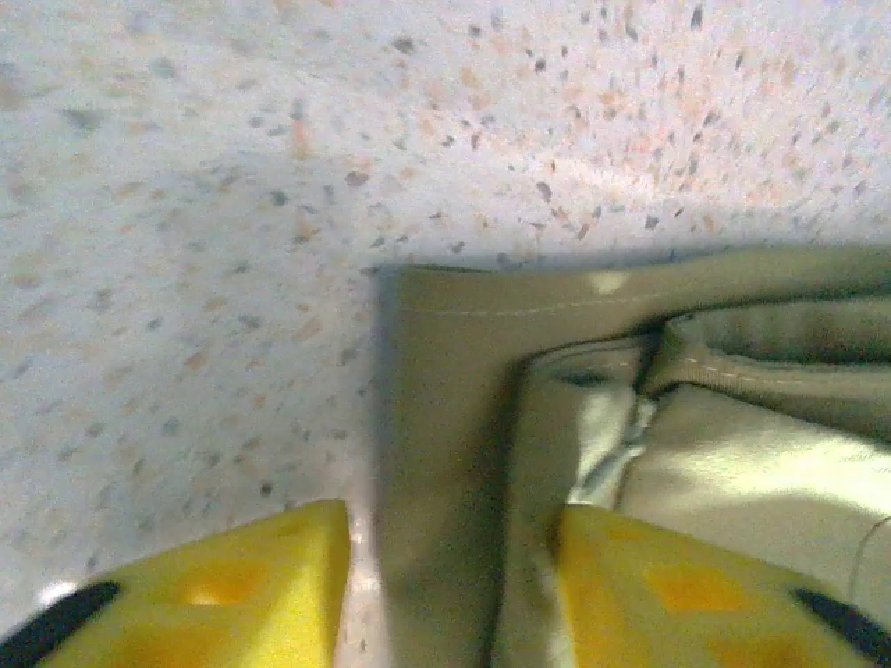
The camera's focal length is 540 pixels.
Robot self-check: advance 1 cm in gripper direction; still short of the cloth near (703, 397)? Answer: Yes
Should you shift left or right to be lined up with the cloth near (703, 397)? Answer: With the gripper as reference, the cloth near (703, 397) sits to the right.
